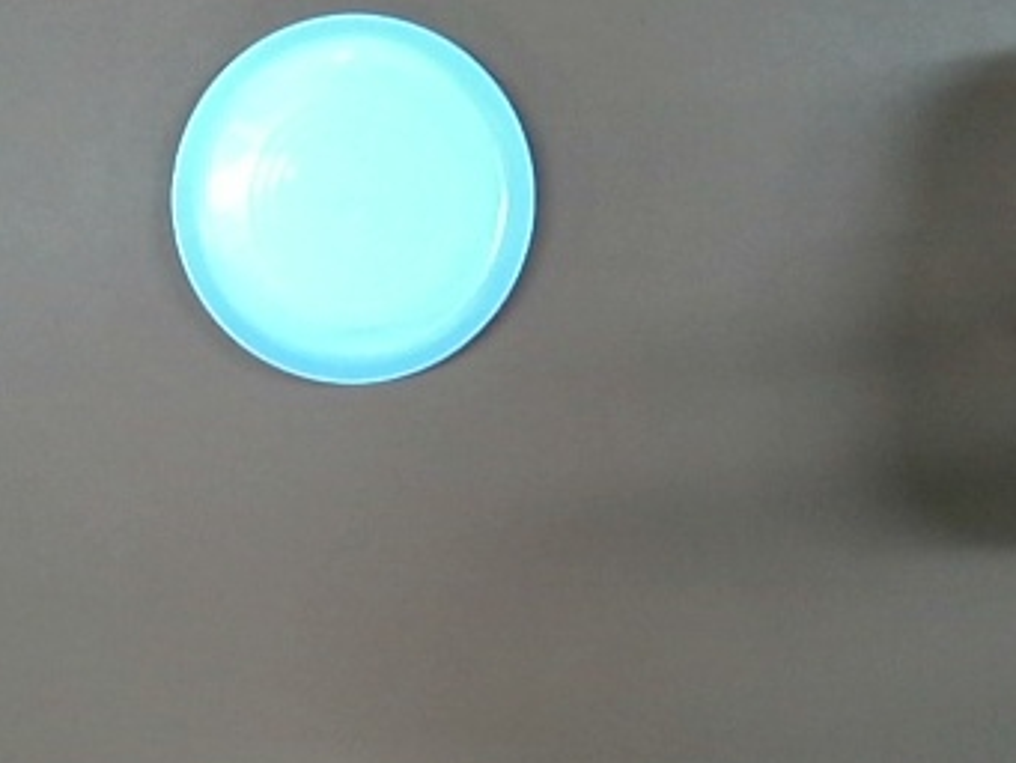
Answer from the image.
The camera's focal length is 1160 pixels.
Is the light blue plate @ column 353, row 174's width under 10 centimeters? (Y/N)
N

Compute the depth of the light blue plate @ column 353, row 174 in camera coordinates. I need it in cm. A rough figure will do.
60 centimeters

